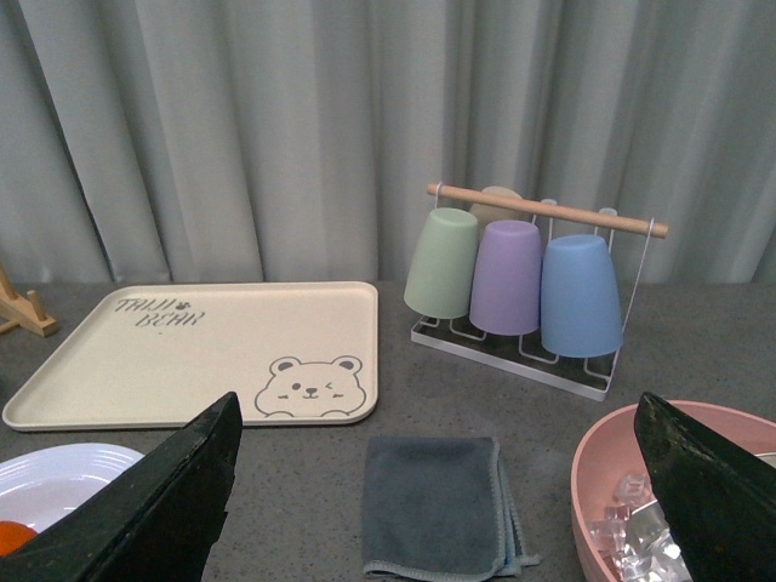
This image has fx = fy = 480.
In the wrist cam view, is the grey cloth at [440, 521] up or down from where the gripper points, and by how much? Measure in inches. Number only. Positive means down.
10.7
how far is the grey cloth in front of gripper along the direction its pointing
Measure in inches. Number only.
6.4
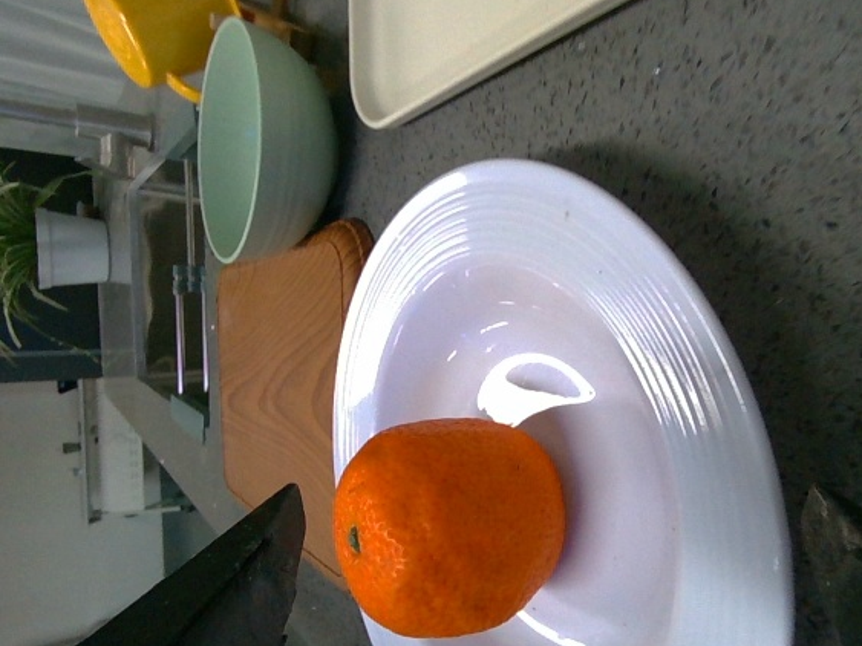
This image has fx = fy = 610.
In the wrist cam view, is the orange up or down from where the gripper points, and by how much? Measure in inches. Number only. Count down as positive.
2.0
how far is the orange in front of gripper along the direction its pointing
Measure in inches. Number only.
2.1
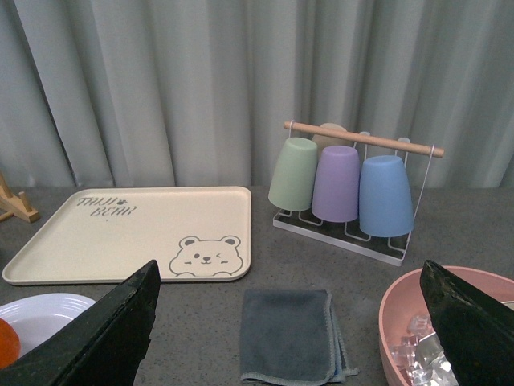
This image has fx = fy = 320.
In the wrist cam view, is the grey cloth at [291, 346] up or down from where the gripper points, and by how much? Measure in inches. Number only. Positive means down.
10.6
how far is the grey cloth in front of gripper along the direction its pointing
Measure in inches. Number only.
6.4
